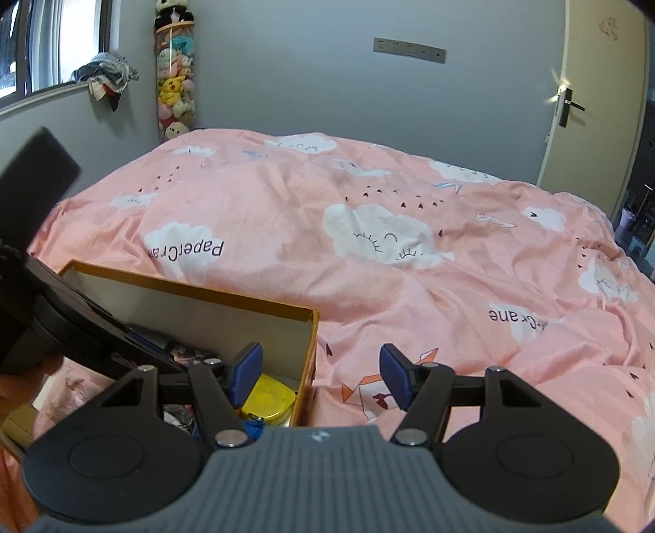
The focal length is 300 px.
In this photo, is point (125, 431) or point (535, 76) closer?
point (125, 431)

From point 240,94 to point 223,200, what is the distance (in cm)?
165.3

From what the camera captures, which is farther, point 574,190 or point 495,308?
point 574,190

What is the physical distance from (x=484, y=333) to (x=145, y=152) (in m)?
2.174

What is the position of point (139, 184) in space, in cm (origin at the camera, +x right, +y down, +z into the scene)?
(-49.2, -24.4, 69.8)

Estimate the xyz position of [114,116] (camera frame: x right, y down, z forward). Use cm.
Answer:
(-123.8, -94.6, 133.8)

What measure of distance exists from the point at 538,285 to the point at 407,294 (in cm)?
30.4

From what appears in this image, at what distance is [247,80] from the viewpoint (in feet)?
5.383

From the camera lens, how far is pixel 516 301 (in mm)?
409

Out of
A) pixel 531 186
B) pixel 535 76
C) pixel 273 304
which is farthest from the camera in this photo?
pixel 535 76

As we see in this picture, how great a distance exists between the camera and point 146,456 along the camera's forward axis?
0.044m

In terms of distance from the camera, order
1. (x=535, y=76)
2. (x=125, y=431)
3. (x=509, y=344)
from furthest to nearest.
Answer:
(x=535, y=76) > (x=509, y=344) > (x=125, y=431)

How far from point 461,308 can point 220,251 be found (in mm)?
328

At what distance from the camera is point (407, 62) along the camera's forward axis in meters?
1.417

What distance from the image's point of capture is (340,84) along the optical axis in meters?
1.573

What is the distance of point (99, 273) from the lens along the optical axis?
27.0 cm

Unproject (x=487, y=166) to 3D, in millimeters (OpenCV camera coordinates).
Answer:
(1026, -675, 1626)

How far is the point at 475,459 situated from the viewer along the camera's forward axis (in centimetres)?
4.5

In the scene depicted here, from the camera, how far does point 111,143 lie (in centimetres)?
139.2

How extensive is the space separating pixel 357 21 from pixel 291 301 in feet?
5.888

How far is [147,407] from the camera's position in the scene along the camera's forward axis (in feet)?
0.201

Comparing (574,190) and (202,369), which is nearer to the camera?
(202,369)

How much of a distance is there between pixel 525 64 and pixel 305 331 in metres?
2.009
